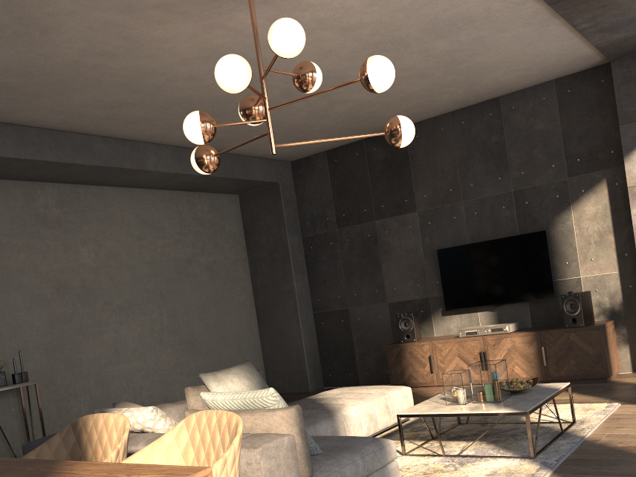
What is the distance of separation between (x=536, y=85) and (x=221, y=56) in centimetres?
355

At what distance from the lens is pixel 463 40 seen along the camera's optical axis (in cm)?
543

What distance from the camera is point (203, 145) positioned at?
4.34m

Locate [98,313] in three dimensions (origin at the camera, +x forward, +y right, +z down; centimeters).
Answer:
(700, -233, 80)

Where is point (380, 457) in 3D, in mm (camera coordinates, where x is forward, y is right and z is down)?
(3454, 341, 1186)

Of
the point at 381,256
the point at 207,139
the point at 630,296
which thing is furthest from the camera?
the point at 381,256

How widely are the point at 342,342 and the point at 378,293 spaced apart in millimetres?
866

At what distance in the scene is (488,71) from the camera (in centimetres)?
631

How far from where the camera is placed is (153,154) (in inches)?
278

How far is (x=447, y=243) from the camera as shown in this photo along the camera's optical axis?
24.8 ft

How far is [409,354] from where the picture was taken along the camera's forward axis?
7266 millimetres

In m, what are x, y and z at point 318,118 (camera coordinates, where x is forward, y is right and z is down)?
(7.06, 0.01, -1.24)

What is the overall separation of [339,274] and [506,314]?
2.27 metres

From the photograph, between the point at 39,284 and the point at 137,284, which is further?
the point at 137,284

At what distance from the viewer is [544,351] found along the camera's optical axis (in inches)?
249

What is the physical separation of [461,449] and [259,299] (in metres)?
4.93

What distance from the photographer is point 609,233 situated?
6513 mm

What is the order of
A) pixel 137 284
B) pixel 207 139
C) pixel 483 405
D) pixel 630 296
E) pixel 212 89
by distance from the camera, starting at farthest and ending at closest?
pixel 137 284 → pixel 630 296 → pixel 212 89 → pixel 483 405 → pixel 207 139

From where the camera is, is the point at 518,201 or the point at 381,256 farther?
the point at 381,256

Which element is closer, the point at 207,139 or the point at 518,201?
the point at 207,139

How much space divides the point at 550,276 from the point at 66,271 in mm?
5003

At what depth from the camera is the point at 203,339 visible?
8101mm

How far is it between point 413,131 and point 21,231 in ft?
14.1
